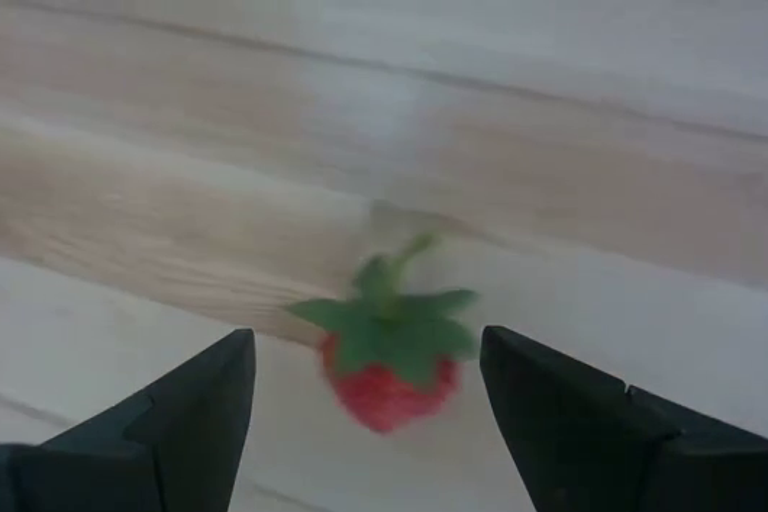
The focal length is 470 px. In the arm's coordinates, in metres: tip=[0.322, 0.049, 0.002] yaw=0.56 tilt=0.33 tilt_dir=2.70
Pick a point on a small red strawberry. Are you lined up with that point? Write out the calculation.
Small red strawberry: at (389, 363)
Going straight down, the gripper lands at: (370, 343)
Offset right in the image ~ 0.005 m
Offset up in the image ~ -0.001 m
Image right, in the arm's axes = (cos(yaw), sin(yaw)) = (cos(0.56), sin(0.56)) = (0.847, 0.531)
Image up, in the arm's axes = (-sin(yaw), cos(yaw)) = (-0.531, 0.847)
Move = offset right * image right + offset up * image up = 0.005 * (0.847, 0.531) + (-0.001) * (-0.531, 0.847) = (0.005, 0.002) m
New position = tip + move = (0.322, 0.049) + (0.005, 0.002) = (0.327, 0.051) m
Distance to move = sqrt(0.005**2 + 0.002**2) = 0.005 m
Lined up (within 0.02 m)? 0.005 < 0.02, so yes
